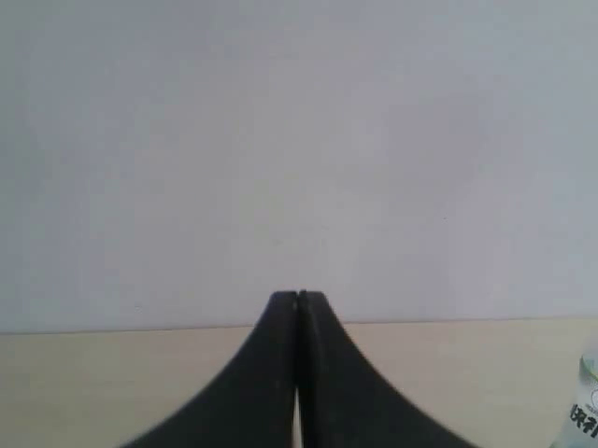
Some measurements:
**Question:** Does the spot at pixel (x=378, y=428) fall at a range of less than 1.3 inches from the camera? Yes or no?
**Answer:** No.

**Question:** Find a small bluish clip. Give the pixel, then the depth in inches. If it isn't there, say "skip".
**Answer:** skip

**Question:** Quick one: depth of the spot at pixel (x=192, y=301) (inches)?
**Answer:** 23.3

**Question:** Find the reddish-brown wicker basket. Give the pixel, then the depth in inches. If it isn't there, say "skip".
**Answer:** skip

**Question:** depth of the bottle
Answer in inches. If it isn't there, say "skip".
**Answer:** 15.1

